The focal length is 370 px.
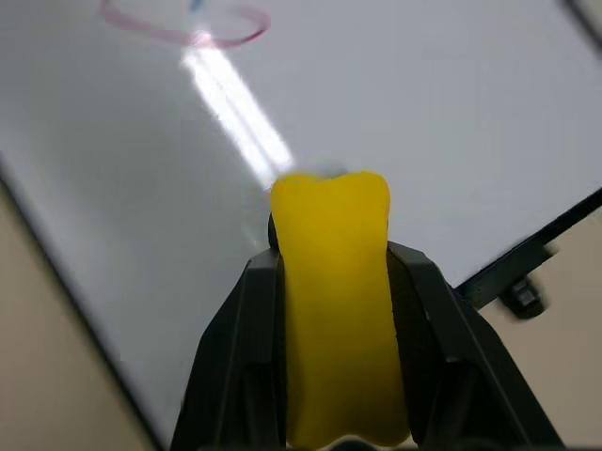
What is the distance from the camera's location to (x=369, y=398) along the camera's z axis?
0.076 m

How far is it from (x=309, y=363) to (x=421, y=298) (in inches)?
1.08

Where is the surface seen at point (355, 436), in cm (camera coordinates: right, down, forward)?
(1.2, 4.3, 7.5)

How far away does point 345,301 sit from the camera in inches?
3.27

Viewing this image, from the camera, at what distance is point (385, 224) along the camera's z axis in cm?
9.5

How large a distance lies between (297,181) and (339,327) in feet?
0.127

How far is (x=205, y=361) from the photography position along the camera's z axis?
63 mm

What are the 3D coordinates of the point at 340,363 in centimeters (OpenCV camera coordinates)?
(0.9, 2.9, 7.8)

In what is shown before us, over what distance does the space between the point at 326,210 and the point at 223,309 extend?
0.037m

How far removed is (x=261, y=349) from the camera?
6.2 cm

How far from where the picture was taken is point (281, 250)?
8.8cm

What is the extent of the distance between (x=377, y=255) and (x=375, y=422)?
0.118 feet

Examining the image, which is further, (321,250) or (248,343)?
(321,250)

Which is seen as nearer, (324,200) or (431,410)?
(431,410)

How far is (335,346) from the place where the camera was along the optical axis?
79mm

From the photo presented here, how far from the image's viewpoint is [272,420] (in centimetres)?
6.3

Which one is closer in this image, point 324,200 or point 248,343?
point 248,343

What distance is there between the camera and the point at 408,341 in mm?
73

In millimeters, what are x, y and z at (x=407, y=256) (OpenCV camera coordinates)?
(25, 7, 84)

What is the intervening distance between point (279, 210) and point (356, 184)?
0.022m
